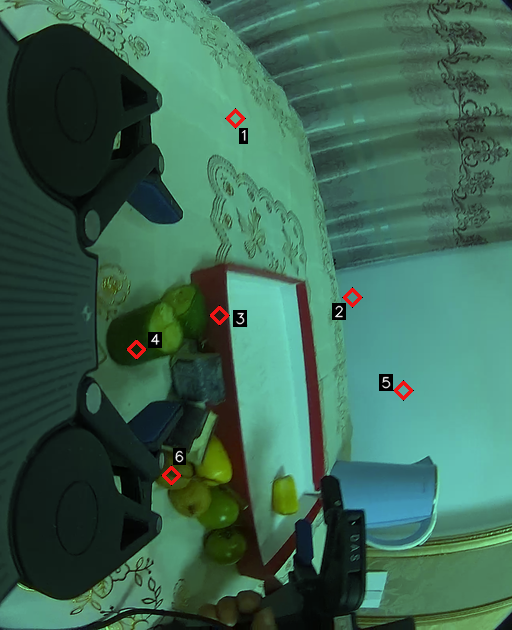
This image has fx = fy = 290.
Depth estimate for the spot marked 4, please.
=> About 14.4 centimeters.
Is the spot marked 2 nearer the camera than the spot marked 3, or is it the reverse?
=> The spot marked 3.
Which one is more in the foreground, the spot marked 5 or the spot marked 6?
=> The spot marked 6.
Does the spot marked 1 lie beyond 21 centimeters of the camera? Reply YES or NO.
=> YES.
